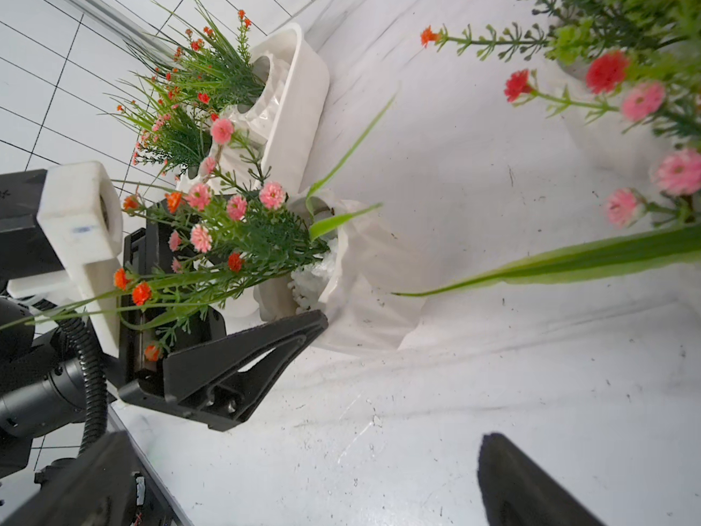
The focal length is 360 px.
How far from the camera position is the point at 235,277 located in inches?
7.11

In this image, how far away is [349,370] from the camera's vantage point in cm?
32.6

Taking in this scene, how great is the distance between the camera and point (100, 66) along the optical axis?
68.1 cm

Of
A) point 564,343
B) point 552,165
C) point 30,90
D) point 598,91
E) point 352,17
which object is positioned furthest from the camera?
point 30,90

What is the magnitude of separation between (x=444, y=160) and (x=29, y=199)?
0.29 metres

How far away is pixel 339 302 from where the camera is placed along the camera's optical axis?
195 millimetres

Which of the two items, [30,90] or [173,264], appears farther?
[30,90]

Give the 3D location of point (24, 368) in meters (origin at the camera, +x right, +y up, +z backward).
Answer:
(-0.180, -0.054, -0.178)

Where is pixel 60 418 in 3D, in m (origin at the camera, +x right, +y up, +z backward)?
(-0.178, -0.089, -0.203)

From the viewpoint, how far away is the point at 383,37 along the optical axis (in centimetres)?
41.6

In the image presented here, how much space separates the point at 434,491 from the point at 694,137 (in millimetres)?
229

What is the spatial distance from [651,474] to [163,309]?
253 mm

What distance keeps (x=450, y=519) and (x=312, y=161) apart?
13.91 inches

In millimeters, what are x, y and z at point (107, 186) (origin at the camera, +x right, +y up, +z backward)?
(-104, 30, -140)

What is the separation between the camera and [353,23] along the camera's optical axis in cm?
46.4

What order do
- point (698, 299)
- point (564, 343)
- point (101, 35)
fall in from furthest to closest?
point (101, 35) → point (564, 343) → point (698, 299)

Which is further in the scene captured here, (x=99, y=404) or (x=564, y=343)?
(x=564, y=343)

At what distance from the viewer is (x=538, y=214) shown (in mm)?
259

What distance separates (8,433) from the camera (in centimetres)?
20.3

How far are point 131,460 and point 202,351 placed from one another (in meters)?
0.08

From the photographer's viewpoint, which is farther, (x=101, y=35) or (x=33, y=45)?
(x=101, y=35)

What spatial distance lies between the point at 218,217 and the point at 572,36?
0.470 feet

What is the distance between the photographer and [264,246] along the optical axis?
6.89 inches
